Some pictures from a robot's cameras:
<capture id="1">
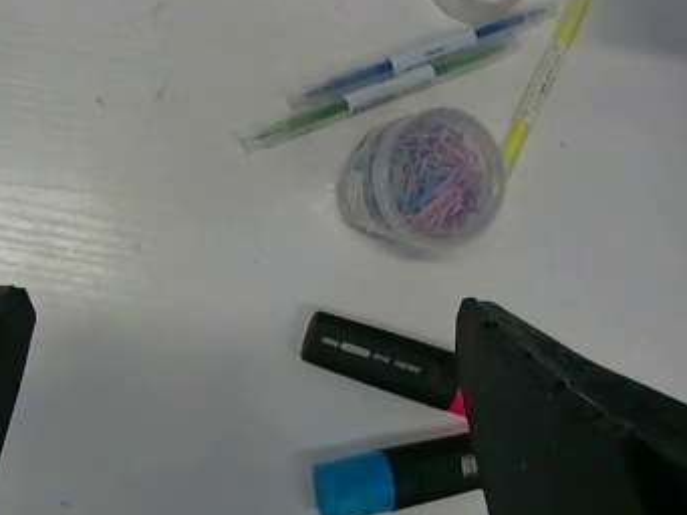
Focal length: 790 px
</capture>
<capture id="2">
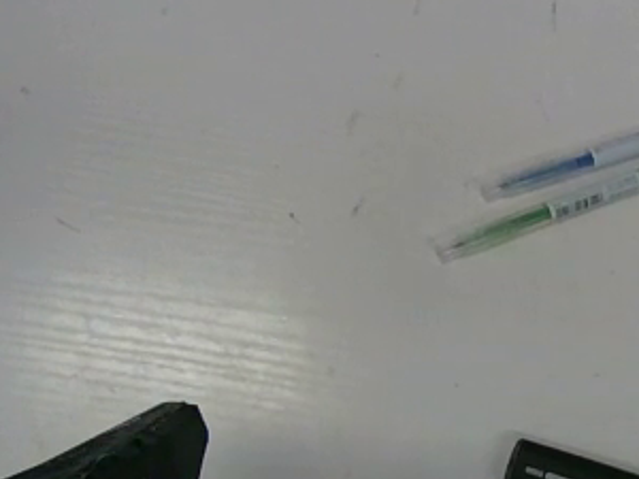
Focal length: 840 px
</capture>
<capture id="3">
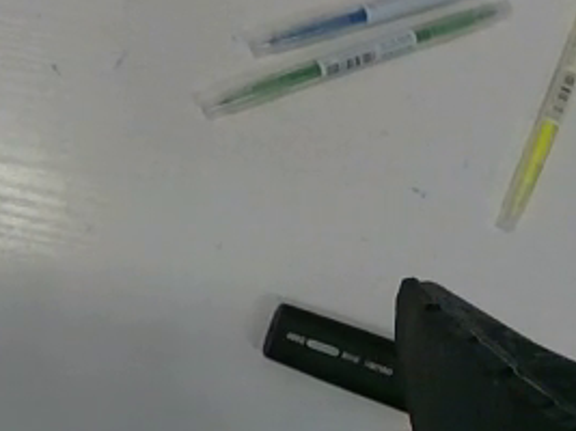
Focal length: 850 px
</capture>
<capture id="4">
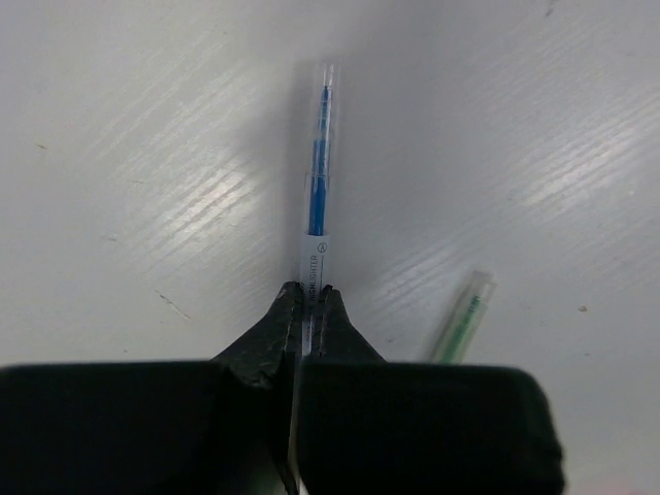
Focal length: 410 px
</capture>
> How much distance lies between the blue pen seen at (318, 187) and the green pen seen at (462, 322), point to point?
The distance is about 7.9 cm.
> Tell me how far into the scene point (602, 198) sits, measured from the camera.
It's 14.4 cm away.
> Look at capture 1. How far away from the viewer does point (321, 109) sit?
Its depth is about 37.3 cm.
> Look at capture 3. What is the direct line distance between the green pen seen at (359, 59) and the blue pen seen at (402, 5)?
That's roughly 3.4 cm.
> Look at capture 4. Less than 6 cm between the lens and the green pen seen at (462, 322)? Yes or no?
no
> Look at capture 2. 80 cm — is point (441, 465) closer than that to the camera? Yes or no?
yes
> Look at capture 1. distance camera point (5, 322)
I'd estimate 13.5 cm.
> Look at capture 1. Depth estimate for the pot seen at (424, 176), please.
Its depth is about 33.4 cm.
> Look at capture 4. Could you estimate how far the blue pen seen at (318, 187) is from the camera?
Somewhere near 13.8 cm.
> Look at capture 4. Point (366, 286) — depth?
About 15.3 cm.
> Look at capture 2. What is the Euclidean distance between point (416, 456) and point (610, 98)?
Close to 18.9 cm.
